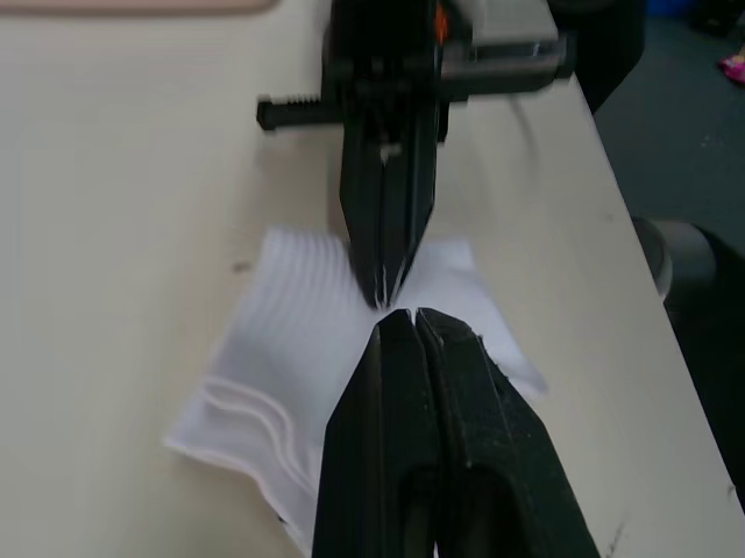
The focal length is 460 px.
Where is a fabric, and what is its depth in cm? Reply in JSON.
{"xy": [298, 313], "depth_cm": 15.1}
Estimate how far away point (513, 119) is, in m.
0.234
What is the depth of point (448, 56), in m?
0.149
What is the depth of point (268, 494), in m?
0.123
